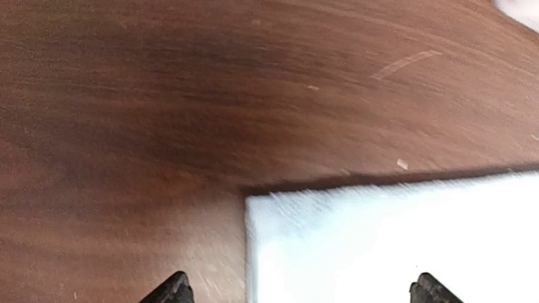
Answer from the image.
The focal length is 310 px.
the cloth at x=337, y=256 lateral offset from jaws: Right: 2cm
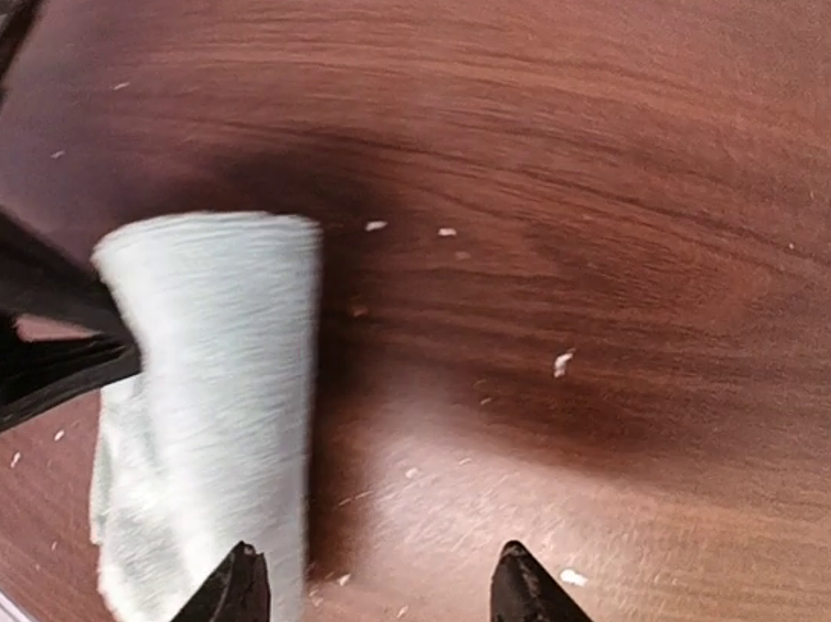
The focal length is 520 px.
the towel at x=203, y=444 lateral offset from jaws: Left: 4cm
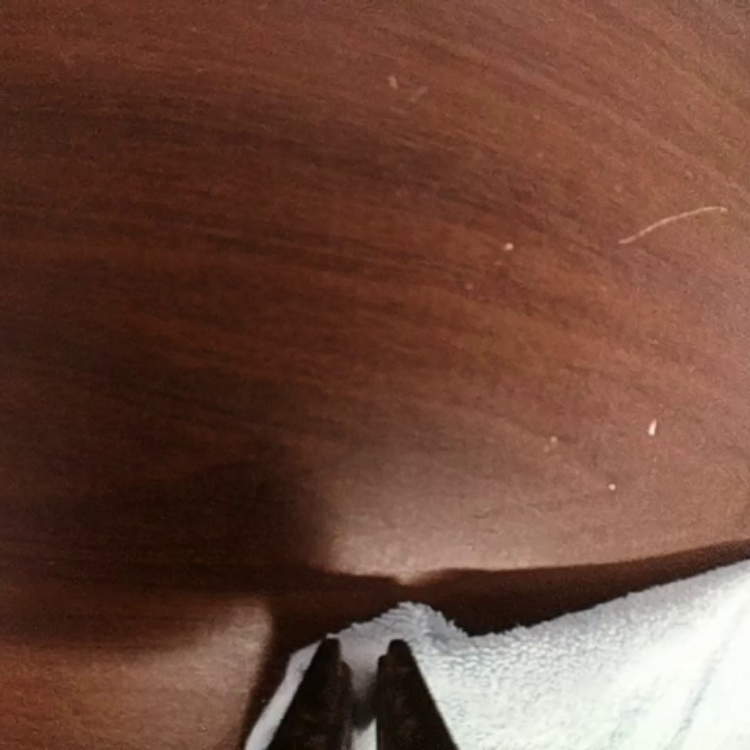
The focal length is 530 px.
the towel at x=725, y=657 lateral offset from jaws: Right: 15cm
